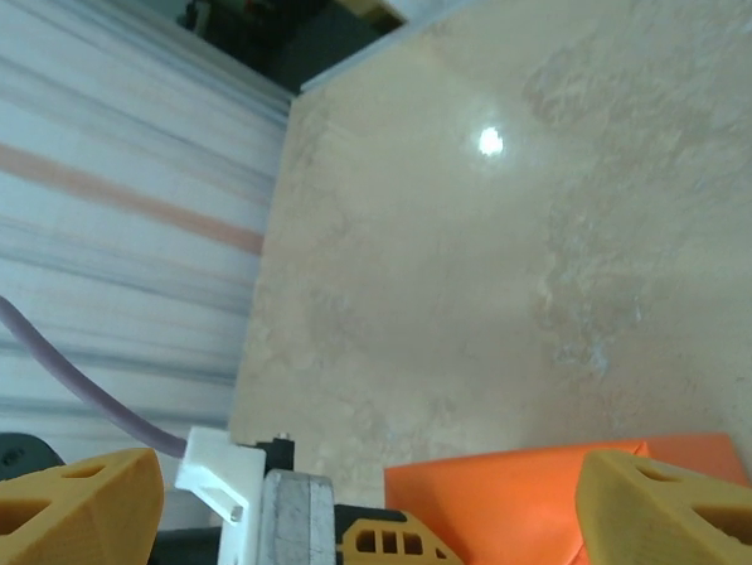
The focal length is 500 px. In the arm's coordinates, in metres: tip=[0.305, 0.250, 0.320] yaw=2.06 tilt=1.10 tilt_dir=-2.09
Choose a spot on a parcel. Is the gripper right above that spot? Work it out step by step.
Parcel: pixel (532, 522)
Going straight down, the gripper lands at: (750, 489)
Error right in the image ≈ -0.052 m
Error up in the image ≈ -0.014 m
Image right, in the arm's axes = (cos(yaw), sin(yaw)) = (cos(2.06), sin(2.06)) = (-0.470, 0.883)
Image up, in the arm's axes = (-sin(yaw), cos(yaw)) = (-0.883, -0.470)
Move = error right × image right + error up × image up = -0.052 × (-0.470, 0.883) + (-0.014) × (-0.883, -0.470) = (0.037, -0.039) m
Goal = tip + move = (0.305, 0.250) + (0.037, -0.039) = (0.342, 0.211) m
Length of the move = √(0.037² + (-0.039)²) = 0.054 m
Lined up (within 0.02 m)? 0.054 ≥ 0.02, so no
